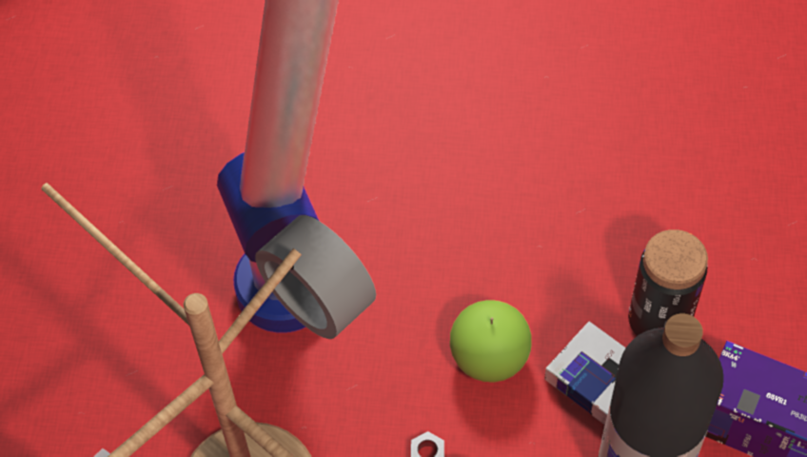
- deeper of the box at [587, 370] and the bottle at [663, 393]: The box
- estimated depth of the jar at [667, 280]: 1.4 m
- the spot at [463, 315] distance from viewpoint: 1.5 m
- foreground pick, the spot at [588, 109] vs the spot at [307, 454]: The spot at [307, 454]
